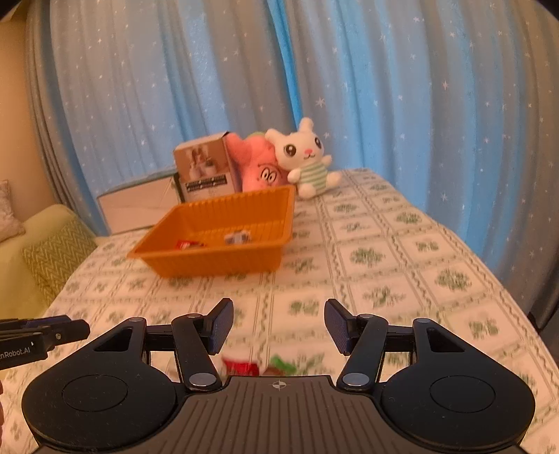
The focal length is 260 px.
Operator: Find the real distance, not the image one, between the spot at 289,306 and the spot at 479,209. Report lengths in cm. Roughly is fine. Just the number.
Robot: 86
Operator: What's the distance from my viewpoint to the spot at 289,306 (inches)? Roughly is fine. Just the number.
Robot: 13
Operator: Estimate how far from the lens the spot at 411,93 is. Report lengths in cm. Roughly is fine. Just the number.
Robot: 64
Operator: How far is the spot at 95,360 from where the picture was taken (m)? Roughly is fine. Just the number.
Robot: 0.05
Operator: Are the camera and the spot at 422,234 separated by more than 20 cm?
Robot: Yes
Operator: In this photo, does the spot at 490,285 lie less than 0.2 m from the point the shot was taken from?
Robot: No
